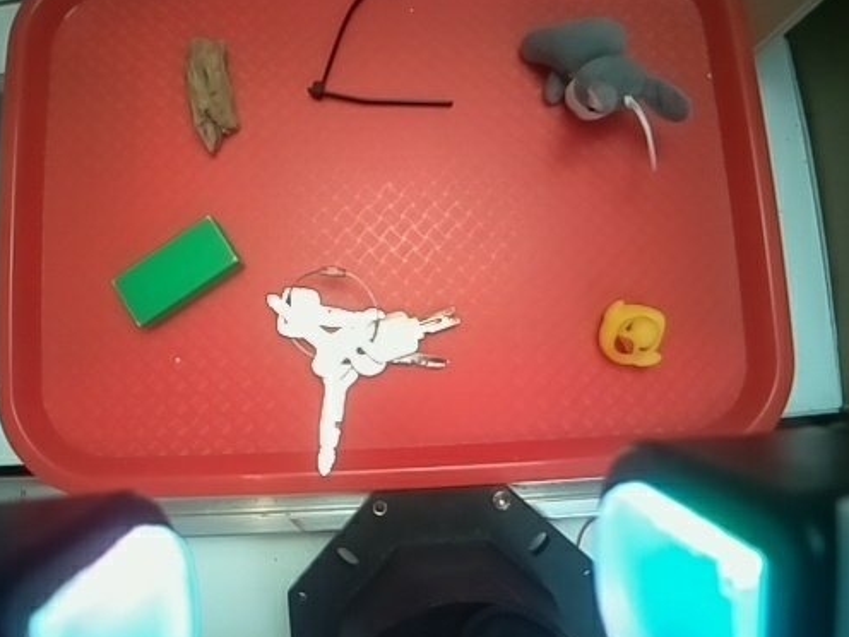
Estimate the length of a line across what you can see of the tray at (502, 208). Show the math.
Actual span ≈ 42.8 cm
Edges: (0, 225), (773, 190)
Span in the image = sqrt((773 - 0)^2 + (225 - 190)^2) = 774 px
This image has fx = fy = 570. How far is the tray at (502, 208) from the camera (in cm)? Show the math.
Distance from the camera = focal length * actual span / span in the image = 570 * 42.8 / 774 = 31.5 cm
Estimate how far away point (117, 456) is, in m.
0.302
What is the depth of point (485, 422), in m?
0.306
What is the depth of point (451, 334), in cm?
31.0
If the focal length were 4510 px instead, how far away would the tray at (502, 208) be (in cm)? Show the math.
Distance from the camera = focal length * actual span / span in the image = 4510 * 42.8 / 774 = 249.4 cm
